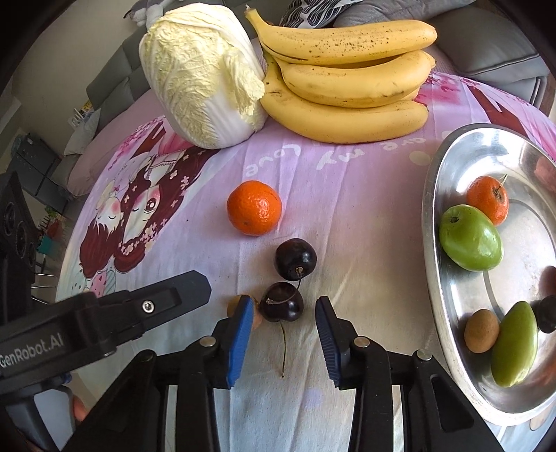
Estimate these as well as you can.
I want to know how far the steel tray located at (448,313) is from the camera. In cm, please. 8.2 cm
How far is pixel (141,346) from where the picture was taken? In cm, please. 15.7 cm
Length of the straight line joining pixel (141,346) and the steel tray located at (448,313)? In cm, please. 24.4 cm
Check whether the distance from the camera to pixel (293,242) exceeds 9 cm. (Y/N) Y
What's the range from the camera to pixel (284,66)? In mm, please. 139 mm
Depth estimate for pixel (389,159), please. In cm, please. 14.9 cm
